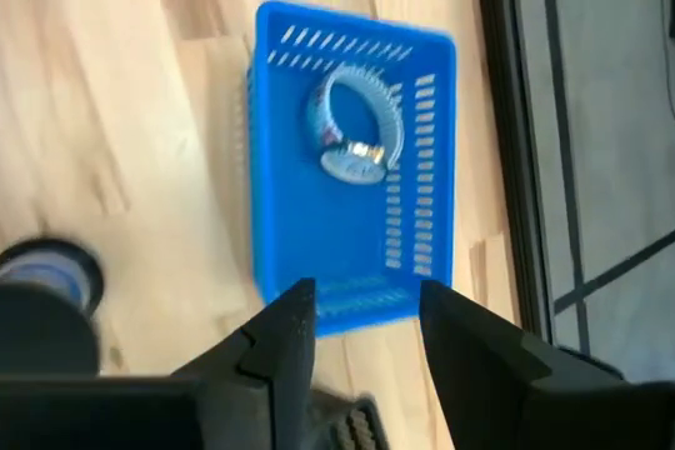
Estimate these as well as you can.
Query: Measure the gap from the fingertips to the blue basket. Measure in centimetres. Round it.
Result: 15 cm
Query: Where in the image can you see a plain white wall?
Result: There isn't a plain white wall in this view.
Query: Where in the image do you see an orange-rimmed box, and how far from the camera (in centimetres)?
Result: This image doesn't seem to have an orange-rimmed box in it.
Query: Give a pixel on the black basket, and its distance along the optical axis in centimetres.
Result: I'd need a view that shows the black basket, and this one doesn't.
